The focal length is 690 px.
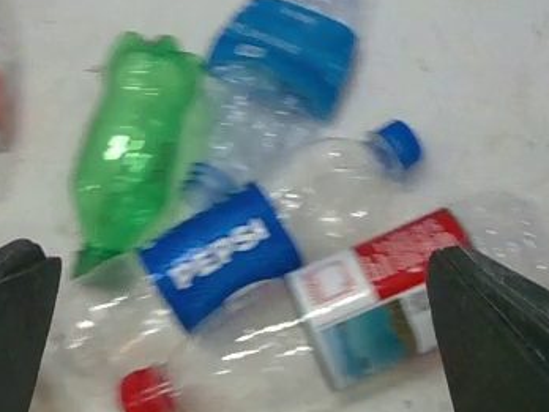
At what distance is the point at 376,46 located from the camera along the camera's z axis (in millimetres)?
470

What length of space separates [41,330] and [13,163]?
0.369 meters

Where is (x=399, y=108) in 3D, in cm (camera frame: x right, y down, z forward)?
(8.1, -6.4, 44.6)

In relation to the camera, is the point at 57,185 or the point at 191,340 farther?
the point at 57,185

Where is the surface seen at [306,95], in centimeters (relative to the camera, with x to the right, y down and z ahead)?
(2.0, -7.0, 43.3)

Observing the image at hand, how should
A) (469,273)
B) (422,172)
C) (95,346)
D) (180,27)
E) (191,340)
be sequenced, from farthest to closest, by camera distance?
(180,27)
(422,172)
(95,346)
(191,340)
(469,273)

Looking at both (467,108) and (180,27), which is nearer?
(467,108)

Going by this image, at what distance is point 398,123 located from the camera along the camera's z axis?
1.317ft

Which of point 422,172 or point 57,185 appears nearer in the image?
point 422,172

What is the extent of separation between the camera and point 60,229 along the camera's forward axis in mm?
449

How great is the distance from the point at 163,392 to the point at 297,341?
7.6cm

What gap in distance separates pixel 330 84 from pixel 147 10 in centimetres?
17.3

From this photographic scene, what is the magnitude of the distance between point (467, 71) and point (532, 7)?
0.225 ft

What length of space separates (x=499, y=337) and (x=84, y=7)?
1.627 feet

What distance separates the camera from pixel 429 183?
0.420 meters

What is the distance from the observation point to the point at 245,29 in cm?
44.0

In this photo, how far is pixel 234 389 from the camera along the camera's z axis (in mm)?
358

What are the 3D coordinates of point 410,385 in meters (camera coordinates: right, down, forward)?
(0.072, 0.095, 0.372)

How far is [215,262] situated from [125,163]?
0.091 metres

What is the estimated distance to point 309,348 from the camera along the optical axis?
0.331 m

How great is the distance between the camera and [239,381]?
357 mm

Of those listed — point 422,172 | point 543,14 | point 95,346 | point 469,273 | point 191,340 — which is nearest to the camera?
point 469,273

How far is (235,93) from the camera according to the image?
43.1 cm
